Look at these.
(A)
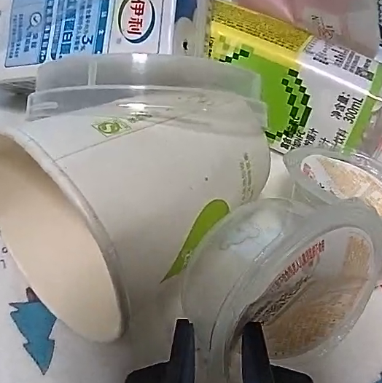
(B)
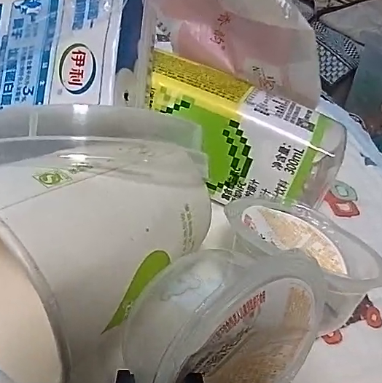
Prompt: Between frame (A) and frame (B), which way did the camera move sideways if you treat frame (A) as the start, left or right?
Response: right

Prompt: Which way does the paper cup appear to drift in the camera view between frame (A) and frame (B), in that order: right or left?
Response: left

